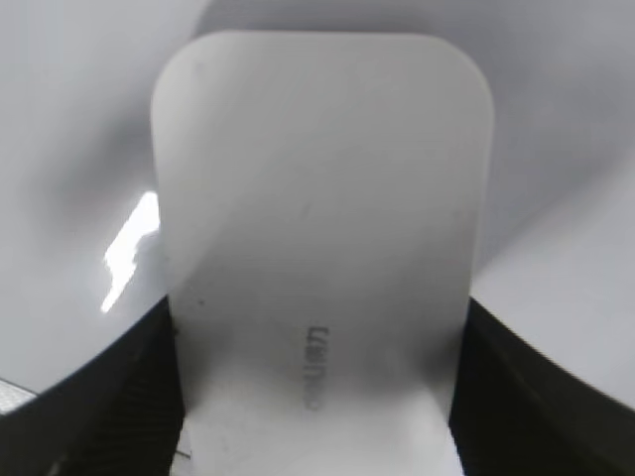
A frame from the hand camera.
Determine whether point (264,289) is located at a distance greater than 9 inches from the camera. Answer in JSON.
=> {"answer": false}
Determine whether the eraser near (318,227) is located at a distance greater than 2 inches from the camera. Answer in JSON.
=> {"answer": true}
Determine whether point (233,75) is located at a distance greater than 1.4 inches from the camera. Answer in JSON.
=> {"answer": true}
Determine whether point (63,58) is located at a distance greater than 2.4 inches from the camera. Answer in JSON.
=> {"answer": true}
